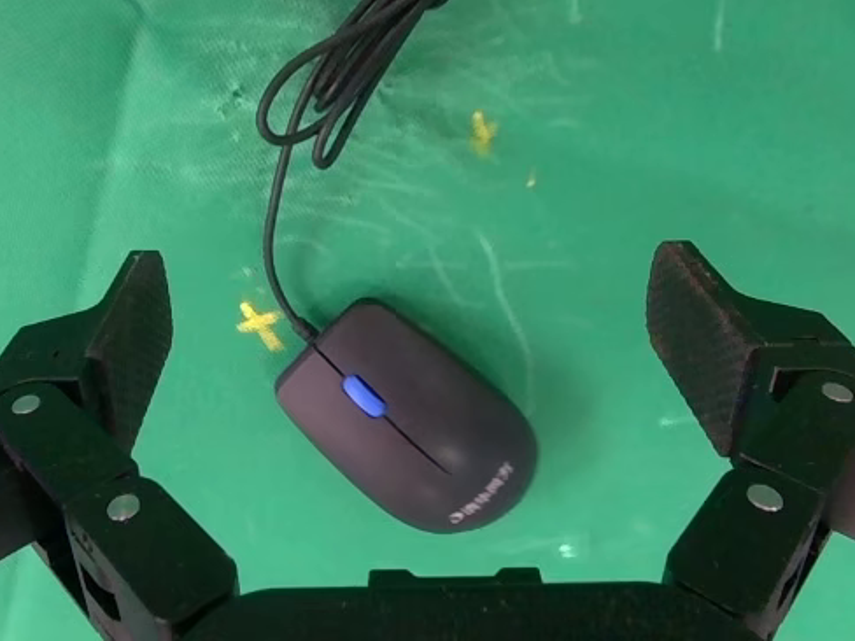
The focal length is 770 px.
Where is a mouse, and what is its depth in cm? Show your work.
Pixel: (417, 429)
Opposite edges: (355, 486), (465, 365)
Size in pixels = √((465 - 355)² + (486 - 365)²) = 164 px
Real size ≈ 6.1 cm
Distance = focal length · real size / size in pixels = 770 · 6.1 / 164 = 28.6 cm
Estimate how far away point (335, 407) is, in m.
0.275
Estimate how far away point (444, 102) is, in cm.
25.6
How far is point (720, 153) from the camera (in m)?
0.284
